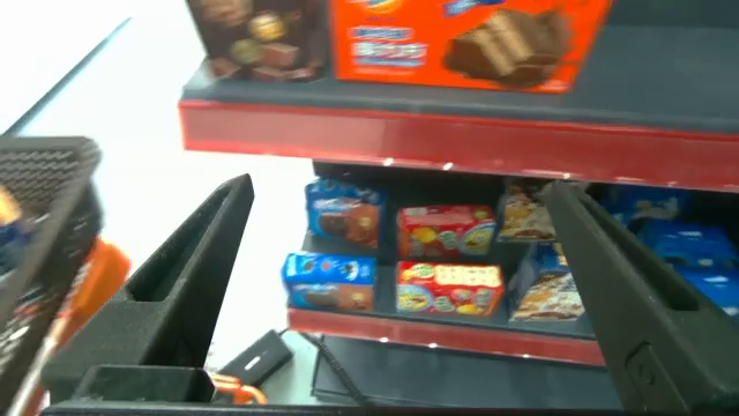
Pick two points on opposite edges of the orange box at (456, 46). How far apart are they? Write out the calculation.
Real size: about 17.3 cm
Endpoints: (335, 46), (590, 46)
Size in the image = 590 - 335 = 255 px
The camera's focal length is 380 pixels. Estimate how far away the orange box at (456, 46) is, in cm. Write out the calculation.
Distance = focal length * real size / size in the image = 380 * 17.3 / 255 = 25.8 cm
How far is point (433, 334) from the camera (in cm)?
61.1
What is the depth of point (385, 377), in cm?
96.4
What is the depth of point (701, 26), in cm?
34.8
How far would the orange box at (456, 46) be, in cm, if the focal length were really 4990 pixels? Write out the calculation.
Distance = focal length * real size / size in the image = 4990 * 17.3 / 255 = 338.5 cm
